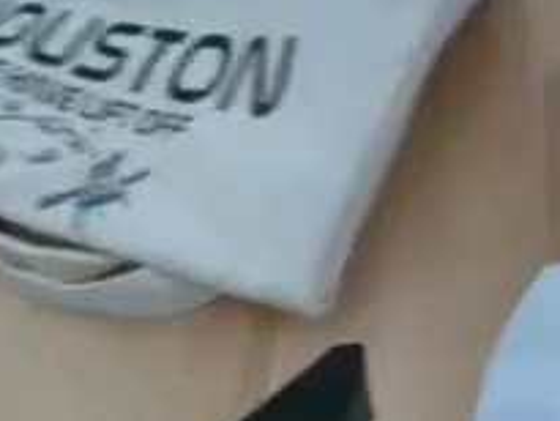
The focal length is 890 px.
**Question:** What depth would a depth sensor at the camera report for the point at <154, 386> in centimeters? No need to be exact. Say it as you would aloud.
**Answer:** thirty-one centimetres

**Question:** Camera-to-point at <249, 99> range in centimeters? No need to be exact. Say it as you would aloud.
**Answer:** thirty-two centimetres

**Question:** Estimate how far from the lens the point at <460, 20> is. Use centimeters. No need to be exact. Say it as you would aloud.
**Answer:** thirty-one centimetres

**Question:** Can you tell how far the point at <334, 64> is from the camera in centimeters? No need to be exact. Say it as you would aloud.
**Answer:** thirty-one centimetres

